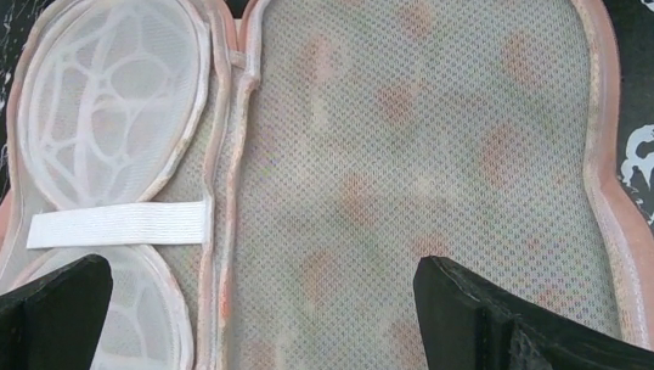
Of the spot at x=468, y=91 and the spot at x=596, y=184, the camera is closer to the spot at x=596, y=184.
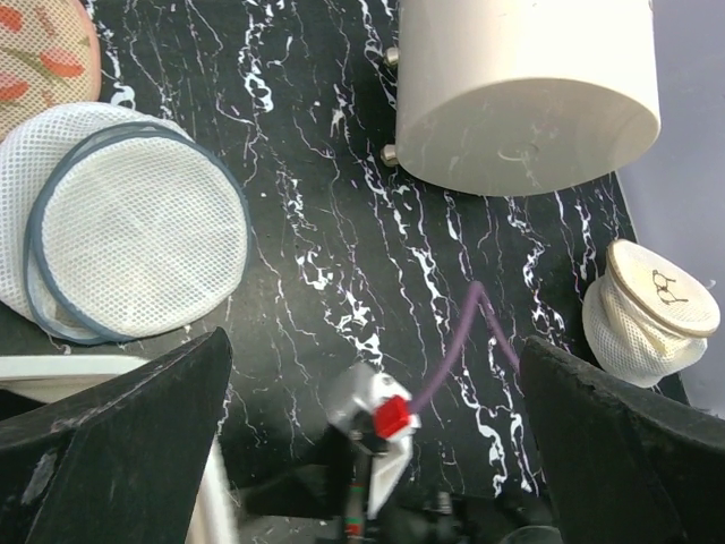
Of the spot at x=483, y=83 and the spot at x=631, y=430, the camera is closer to the spot at x=631, y=430.
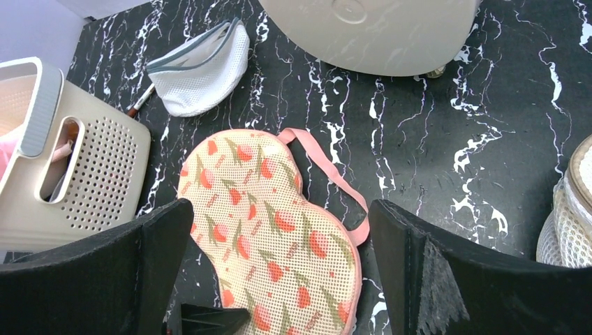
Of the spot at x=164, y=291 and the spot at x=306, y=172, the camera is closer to the spot at x=164, y=291.
